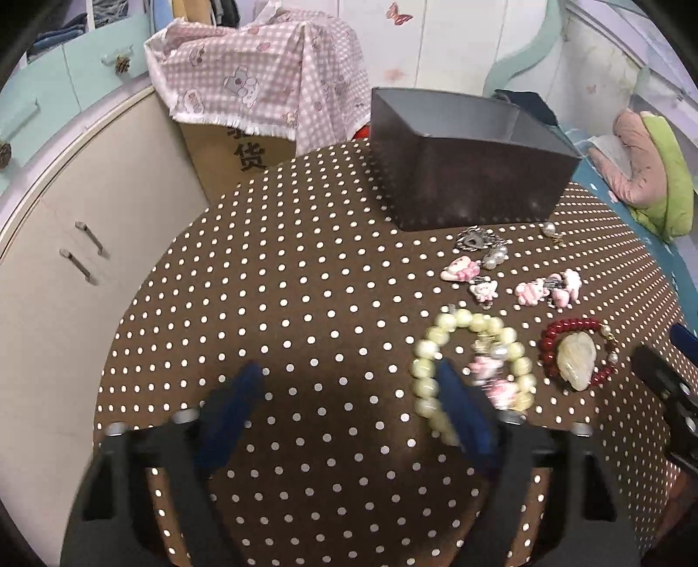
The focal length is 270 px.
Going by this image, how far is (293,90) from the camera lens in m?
0.502

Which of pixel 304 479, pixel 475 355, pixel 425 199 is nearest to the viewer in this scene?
pixel 304 479

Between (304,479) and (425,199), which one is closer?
(304,479)

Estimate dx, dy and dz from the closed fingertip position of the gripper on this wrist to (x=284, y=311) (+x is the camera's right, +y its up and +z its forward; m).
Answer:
(-0.034, 0.025, 0.007)

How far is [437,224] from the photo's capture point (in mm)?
166

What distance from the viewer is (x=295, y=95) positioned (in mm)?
510

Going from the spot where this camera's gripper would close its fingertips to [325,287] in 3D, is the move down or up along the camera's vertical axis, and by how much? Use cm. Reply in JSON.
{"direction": "up", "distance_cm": 3.7}

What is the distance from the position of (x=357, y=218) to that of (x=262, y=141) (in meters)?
0.690

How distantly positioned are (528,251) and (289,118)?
0.618m

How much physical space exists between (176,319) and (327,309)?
9.0 cm

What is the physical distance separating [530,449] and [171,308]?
18.5 cm

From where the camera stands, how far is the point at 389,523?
0.083 m

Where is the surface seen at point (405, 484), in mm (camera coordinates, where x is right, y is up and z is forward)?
(23, -83, 93)

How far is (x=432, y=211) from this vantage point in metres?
0.155

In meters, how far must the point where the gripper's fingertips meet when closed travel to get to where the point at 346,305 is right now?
0.030

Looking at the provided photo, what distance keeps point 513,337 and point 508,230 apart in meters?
0.088

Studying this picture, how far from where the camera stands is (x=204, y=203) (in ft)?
2.816

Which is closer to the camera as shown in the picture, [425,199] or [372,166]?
[425,199]

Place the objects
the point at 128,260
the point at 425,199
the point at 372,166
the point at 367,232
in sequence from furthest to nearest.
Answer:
the point at 128,260
the point at 372,166
the point at 367,232
the point at 425,199

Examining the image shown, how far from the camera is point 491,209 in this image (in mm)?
159

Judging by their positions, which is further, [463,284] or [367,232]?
[367,232]

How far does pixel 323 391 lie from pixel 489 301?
10.1 centimetres

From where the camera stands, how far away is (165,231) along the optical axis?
65.3 cm

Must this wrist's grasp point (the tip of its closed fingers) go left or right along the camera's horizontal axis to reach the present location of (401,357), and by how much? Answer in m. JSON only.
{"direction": "right", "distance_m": 0.024}

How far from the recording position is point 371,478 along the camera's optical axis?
0.095 meters

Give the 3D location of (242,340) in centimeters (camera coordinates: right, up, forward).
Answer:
(-5.5, -2.4, 12.9)

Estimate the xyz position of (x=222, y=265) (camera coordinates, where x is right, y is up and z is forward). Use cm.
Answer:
(-7.9, 1.7, 15.4)
